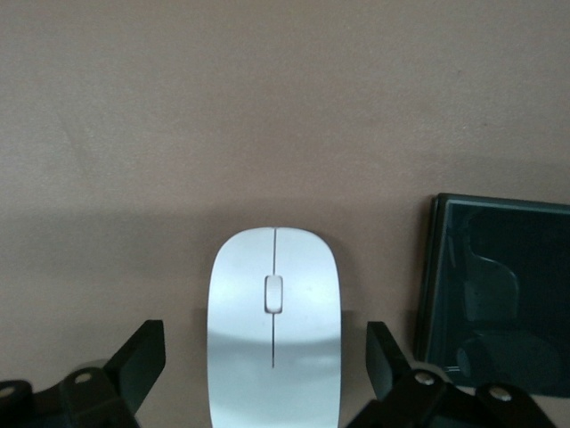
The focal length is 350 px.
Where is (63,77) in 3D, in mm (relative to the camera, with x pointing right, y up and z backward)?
(-105, 66, -160)

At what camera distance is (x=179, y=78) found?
0.518 feet

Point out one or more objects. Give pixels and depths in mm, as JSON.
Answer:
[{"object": "white mouse", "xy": [273, 321], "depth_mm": 140}, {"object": "black phone", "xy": [499, 294], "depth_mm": 146}]

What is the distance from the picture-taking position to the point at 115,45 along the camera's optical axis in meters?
0.158

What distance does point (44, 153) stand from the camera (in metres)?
0.163

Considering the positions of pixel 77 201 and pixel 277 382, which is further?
pixel 77 201

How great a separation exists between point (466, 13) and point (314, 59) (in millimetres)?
69

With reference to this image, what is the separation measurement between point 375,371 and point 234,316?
61mm

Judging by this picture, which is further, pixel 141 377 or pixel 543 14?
pixel 543 14

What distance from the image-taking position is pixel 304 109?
15.6cm

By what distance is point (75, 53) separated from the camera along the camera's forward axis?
0.159 meters

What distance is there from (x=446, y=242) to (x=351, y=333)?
60 mm

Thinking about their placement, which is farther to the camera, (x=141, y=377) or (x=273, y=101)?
(x=273, y=101)

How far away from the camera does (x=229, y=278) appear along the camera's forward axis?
0.144 meters

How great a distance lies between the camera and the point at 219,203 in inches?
6.33

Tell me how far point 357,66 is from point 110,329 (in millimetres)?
170

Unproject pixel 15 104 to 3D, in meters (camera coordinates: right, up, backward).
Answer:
(-0.129, 0.054, -0.162)

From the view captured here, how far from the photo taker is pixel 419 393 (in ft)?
0.335
